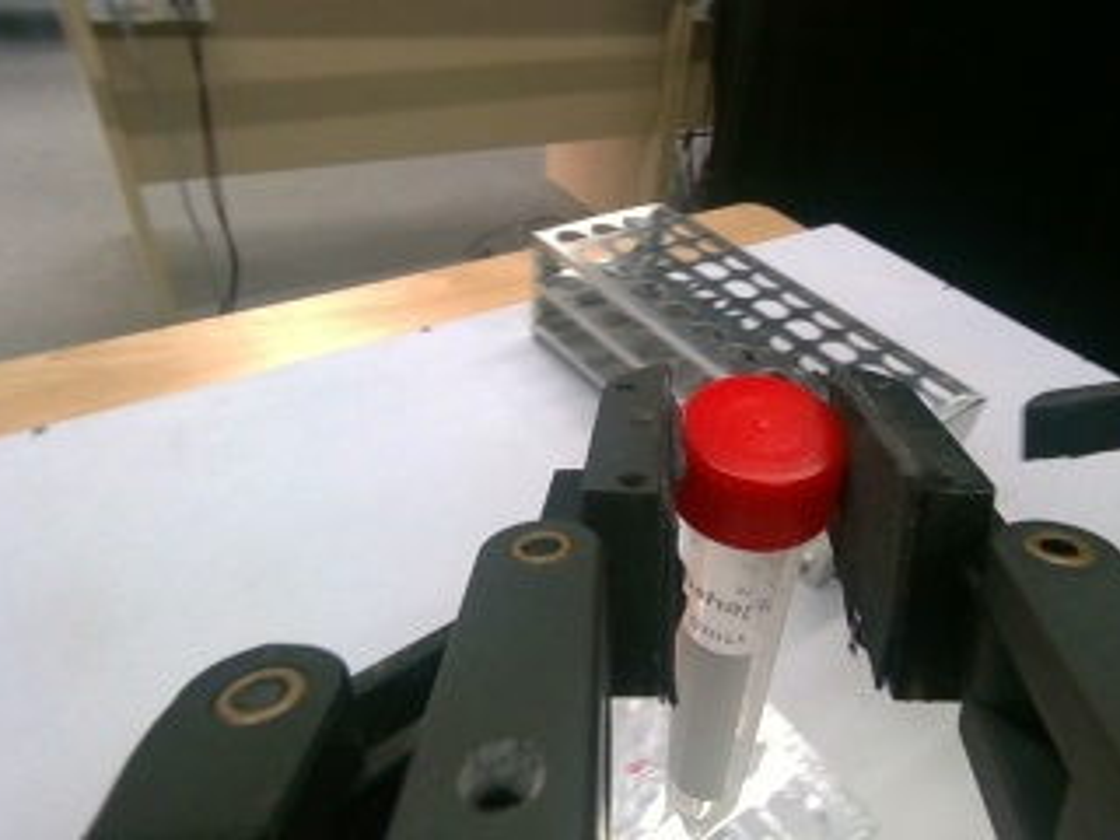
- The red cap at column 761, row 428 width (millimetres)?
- 20 mm
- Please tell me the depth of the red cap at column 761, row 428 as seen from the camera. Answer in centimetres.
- 10 cm
